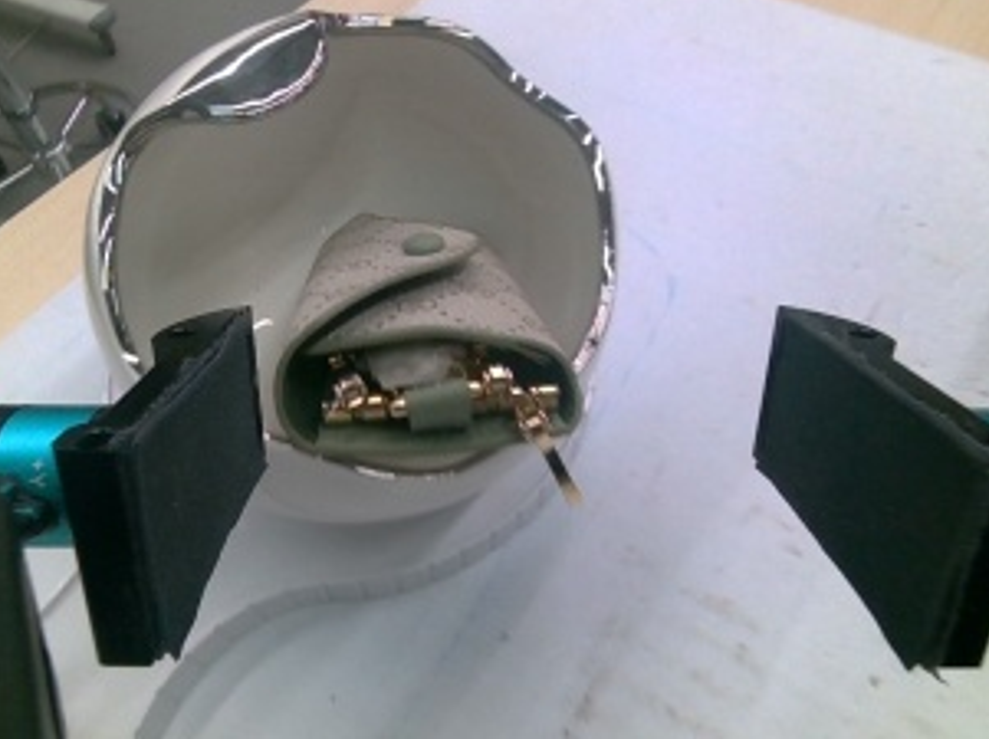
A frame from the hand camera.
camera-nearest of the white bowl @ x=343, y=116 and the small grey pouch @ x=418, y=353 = small grey pouch
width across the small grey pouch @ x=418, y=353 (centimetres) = 6
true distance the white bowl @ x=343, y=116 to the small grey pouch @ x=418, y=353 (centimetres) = 10
